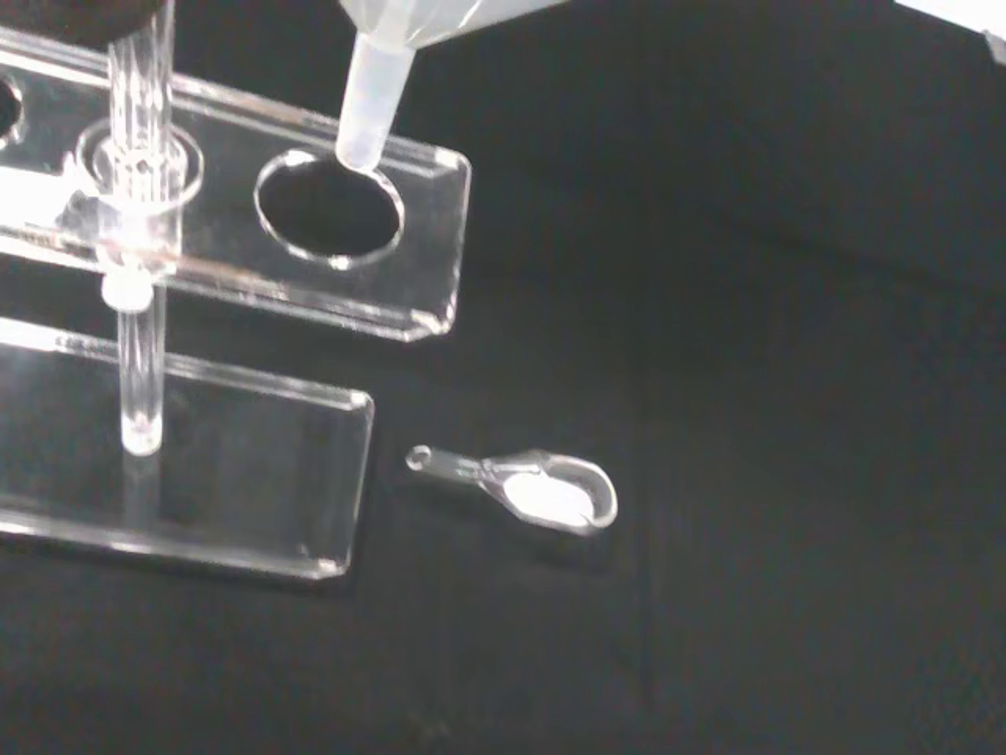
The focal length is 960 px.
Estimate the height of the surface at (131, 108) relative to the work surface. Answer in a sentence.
Its height is 8.0 inches.

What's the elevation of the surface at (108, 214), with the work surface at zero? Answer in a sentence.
It's 7.2 inches up.

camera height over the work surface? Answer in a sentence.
It's 16.3 inches up.

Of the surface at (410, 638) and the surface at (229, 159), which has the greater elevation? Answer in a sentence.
It's the surface at (229, 159).

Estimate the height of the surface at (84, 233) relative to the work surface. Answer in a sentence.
Its height is 7.1 inches.

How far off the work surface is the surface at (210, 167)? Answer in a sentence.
Its height is 7.3 inches.

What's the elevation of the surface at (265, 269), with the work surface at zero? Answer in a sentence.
It's 7.2 inches up.

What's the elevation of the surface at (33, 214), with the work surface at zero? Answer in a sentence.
It's 7.1 inches up.

